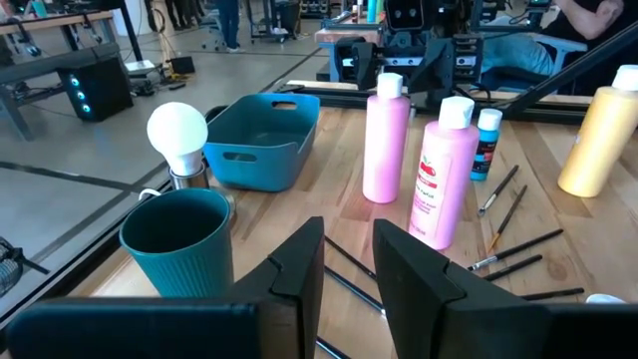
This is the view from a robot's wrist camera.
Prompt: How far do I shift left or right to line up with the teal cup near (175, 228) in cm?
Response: 14.1cm left.

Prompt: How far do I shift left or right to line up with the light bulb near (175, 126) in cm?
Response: 15.4cm left.

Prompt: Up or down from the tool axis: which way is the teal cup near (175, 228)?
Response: Down.

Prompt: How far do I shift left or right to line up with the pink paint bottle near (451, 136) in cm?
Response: 10.5cm right.

